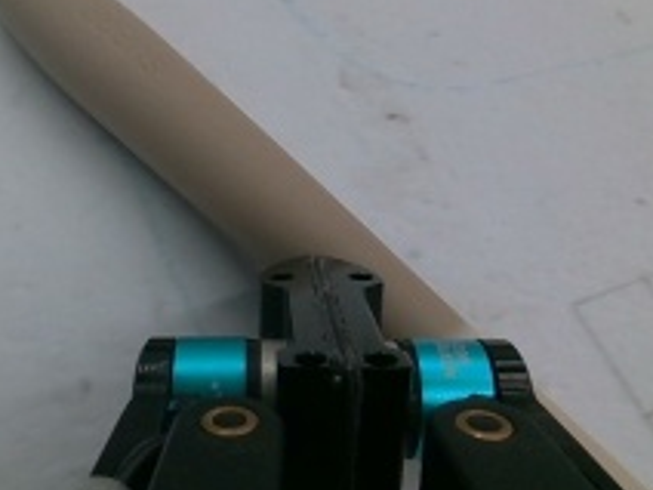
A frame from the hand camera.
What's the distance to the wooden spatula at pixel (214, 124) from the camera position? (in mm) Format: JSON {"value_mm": 111}
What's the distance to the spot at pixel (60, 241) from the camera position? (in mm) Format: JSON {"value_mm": 117}
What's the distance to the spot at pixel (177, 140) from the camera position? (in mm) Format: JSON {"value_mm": 109}
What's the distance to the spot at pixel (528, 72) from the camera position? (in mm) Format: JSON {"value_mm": 175}
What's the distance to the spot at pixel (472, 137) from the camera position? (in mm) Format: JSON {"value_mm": 157}
